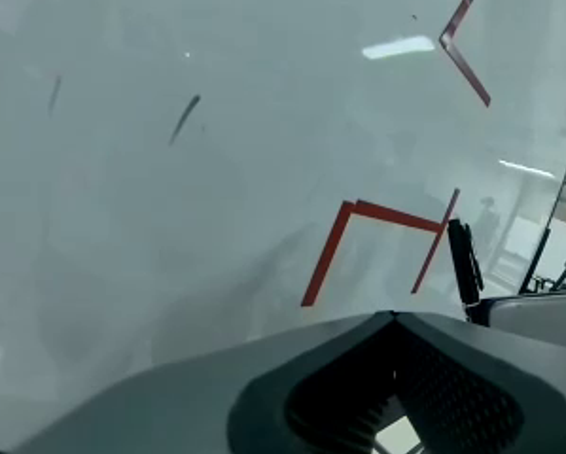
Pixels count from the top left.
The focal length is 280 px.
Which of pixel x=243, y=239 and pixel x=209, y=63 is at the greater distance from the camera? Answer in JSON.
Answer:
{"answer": "pixel x=243, y=239"}
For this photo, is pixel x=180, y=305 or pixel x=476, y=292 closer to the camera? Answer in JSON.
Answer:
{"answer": "pixel x=476, y=292"}
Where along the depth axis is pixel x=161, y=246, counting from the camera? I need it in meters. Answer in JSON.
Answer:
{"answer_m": 0.145}
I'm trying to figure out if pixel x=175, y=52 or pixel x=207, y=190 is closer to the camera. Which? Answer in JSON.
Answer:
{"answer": "pixel x=175, y=52"}
